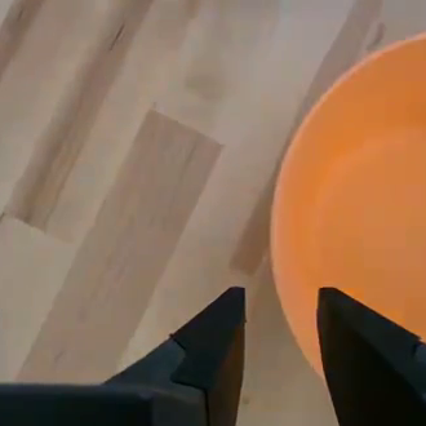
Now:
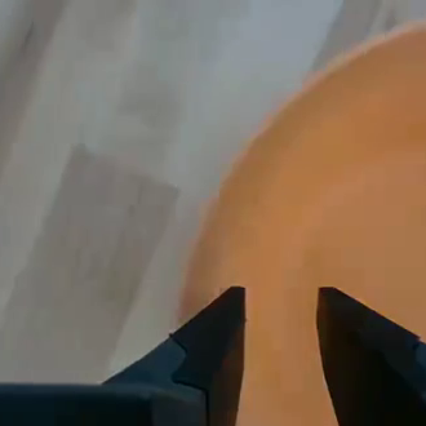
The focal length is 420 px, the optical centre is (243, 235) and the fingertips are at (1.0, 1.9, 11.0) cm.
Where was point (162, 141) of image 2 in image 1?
[213, 108]
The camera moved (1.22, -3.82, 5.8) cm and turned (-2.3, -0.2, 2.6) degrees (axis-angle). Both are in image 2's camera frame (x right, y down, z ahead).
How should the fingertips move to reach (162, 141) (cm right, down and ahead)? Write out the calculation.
In image 1: (213, 108)
Lens distortion: small
Corrected for the turn = (213, 108) rotated by (2.3, 0.2, -2.6) degrees = (208, 91)
Parallax in y = 91 - 141 = -50 px
Pixels from centre = 91 - 235 = -144 px
Depth = (focal length * move down - pixels from centre * move ahead) / parallax = (420 * (-3.82) - (-144) * 5.8) / (-50) = (-1604.4 - (-835.2)) / (-50) = -769.2 / (-50) = 15.4 cm
Right of the camera = (x - centre x) * depth / focal length = (162 - 243) * 15.4 / 420 = -3.0 cm
Down from the camera = (y - centre y) * depth / focal length = (141 - 235) * 15.4 / 420 = -3.4 cm
Offset = (right, down, depth) - fingertips = (-3.0, -3.4, 15.4) - (1.0, 1.9, 11.0) = (-4.0, -5.3, 4.4) cm
Between the fingers? no
